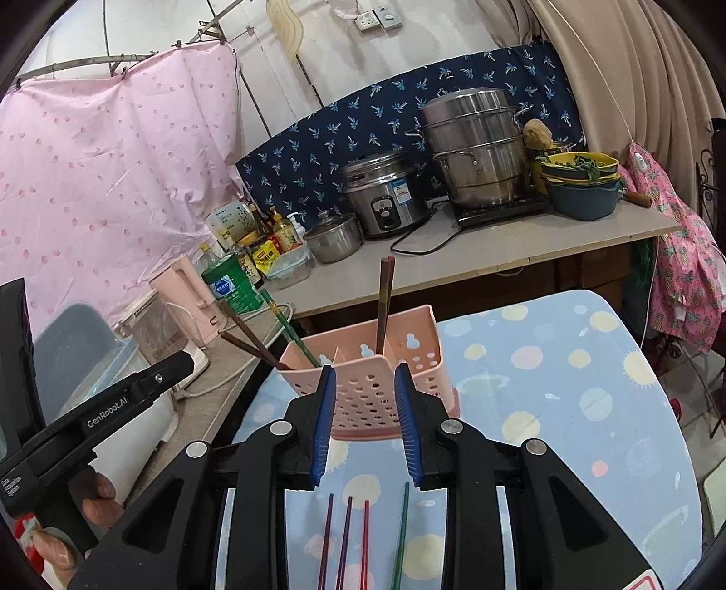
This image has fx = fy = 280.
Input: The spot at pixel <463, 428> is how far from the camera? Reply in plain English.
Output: Seen from the camera, the spot at pixel <463, 428> lies at a depth of 7.4 centimetres.
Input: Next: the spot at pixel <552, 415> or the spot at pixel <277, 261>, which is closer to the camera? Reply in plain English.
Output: Between the spot at pixel <277, 261> and the spot at pixel <552, 415>, the nearer to the camera turns out to be the spot at pixel <552, 415>.
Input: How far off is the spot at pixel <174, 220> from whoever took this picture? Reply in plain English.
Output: As far as I can tell, the spot at pixel <174, 220> is 77.7 centimetres from the camera.
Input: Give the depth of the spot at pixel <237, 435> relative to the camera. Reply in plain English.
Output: From the lens, the spot at pixel <237, 435> is about 44.2 centimetres away.
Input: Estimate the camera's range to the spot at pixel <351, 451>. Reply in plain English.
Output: Along the camera's viewing axis, the spot at pixel <351, 451> is 34.2 centimetres out.
